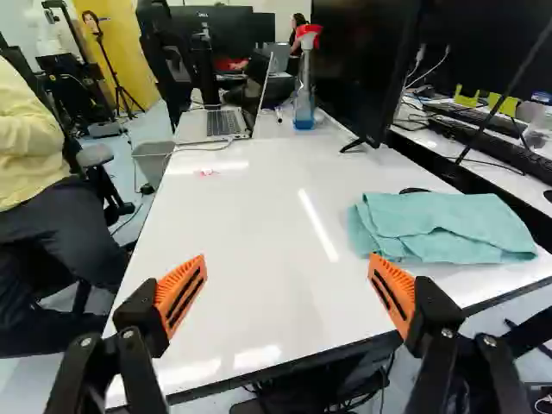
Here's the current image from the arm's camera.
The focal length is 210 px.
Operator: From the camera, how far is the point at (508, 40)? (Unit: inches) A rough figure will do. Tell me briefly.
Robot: I'd say 18 in.
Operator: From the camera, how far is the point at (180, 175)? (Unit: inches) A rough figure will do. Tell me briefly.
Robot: I'd say 18 in.
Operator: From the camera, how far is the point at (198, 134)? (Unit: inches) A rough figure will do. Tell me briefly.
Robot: I'd say 24 in.
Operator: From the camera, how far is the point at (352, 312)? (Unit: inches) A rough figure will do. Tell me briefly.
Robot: I'd say 9 in.
